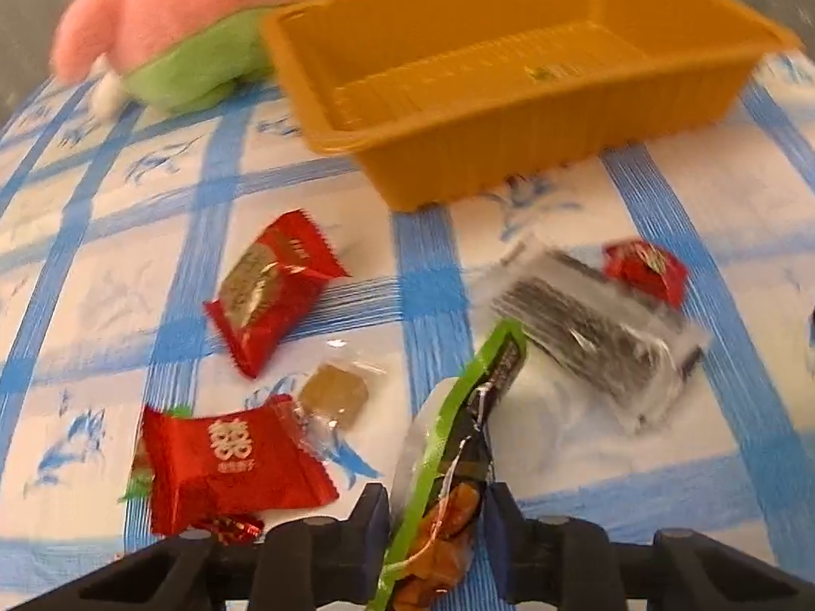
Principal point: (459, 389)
Roughly where is the small red snack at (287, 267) relative to the camera, in millimetres? Use x right, y down, z forward for the axes and give x, y, z.

(-60, -36, 215)

Hey, could you tell me where the pink starfish plush sits relative to the gripper camera? Give me x, y, z in millimetres, with the axes defined as x right, y down, z forward.

(-177, -230, 295)

in camera coordinates (x right, y down, z forward), what is the position of the green-edged snack packet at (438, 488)? use millimetres.

(0, 34, 147)

With the camera at the origin and axes x right, y down, z forward, what are the coordinates of the small red candy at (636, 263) in millimetres?

(81, -39, 220)

